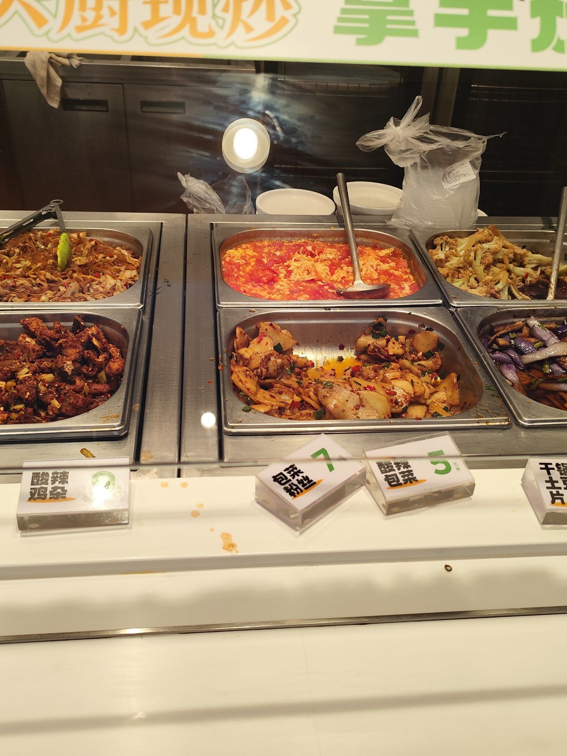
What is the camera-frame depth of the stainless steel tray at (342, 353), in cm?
88.2
